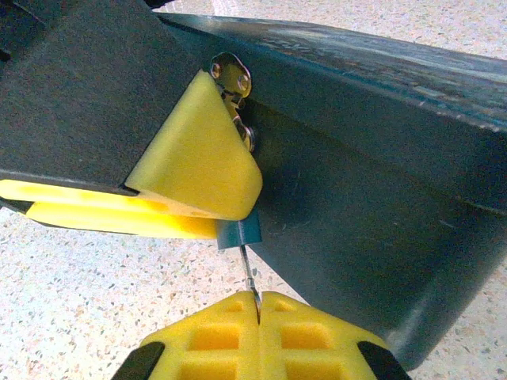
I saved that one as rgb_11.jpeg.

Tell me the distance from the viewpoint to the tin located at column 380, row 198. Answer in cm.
7.3 cm
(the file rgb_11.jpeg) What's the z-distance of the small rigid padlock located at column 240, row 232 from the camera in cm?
9.7 cm
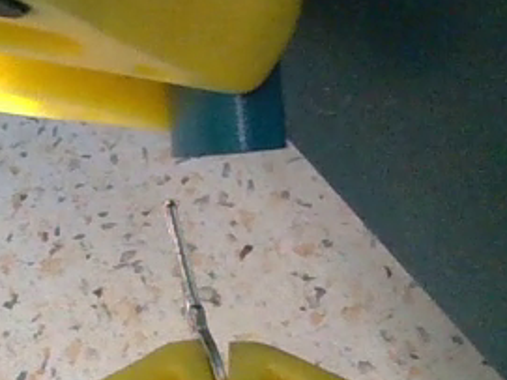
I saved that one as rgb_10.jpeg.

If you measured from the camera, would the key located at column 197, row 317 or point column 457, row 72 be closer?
point column 457, row 72
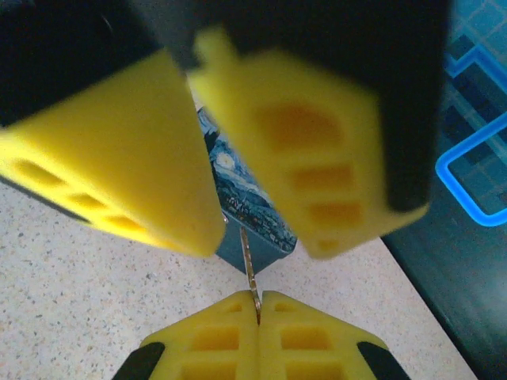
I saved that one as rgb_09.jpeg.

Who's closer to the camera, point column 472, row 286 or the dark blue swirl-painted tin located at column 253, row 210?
the dark blue swirl-painted tin located at column 253, row 210
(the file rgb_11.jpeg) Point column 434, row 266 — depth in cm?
6.9 cm
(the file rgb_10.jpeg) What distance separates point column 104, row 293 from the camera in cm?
15.8 cm
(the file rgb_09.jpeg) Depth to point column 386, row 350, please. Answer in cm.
6.1 cm
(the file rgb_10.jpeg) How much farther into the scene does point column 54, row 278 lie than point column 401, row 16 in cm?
7.0 cm
